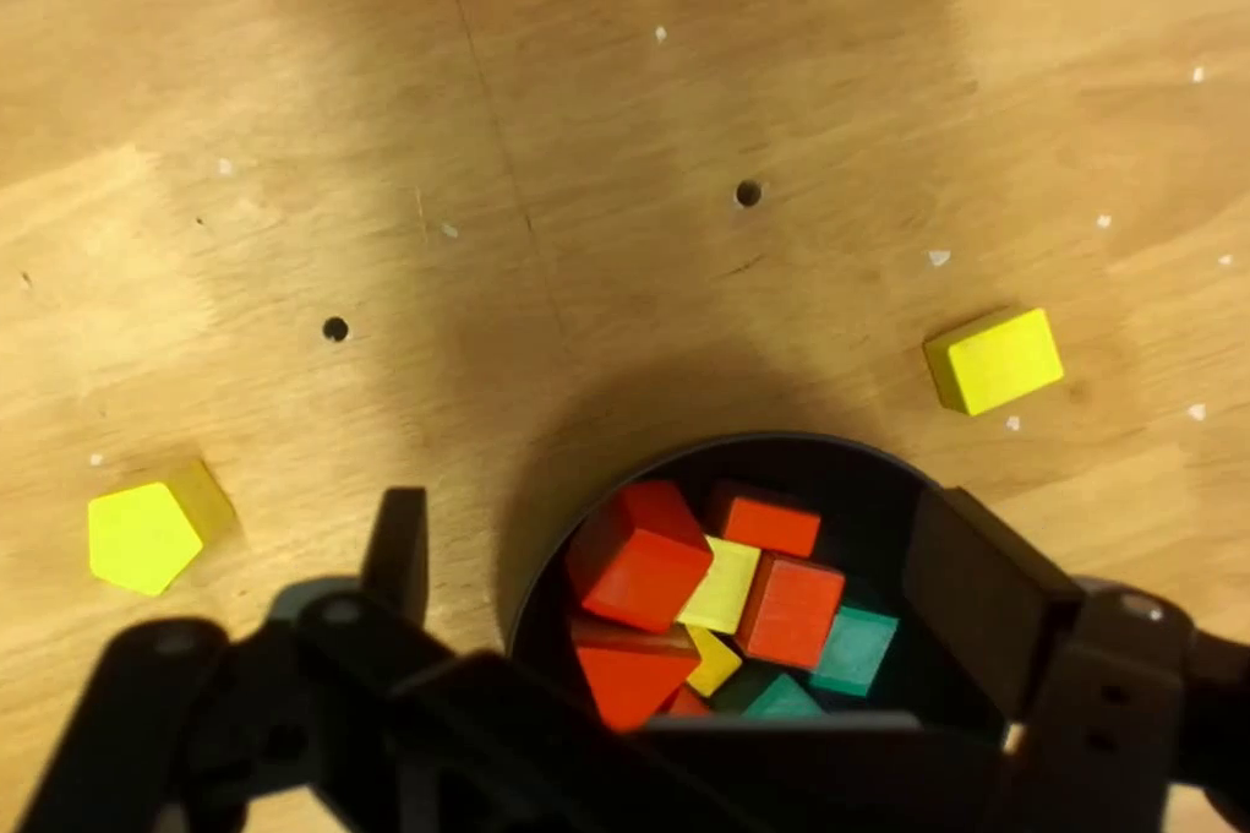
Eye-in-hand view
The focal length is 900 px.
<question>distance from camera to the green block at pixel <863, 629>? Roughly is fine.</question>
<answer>Somewhere near 13 in.</answer>
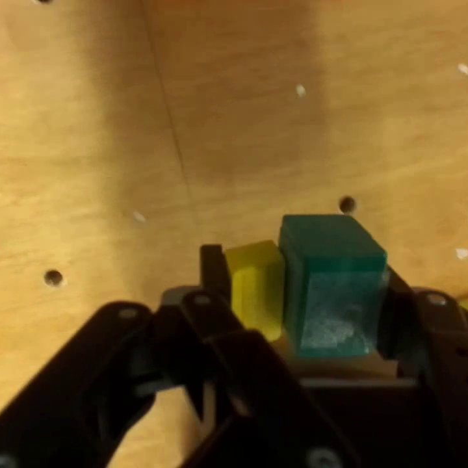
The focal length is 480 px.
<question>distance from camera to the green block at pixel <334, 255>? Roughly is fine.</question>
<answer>Somewhere near 5 in.</answer>
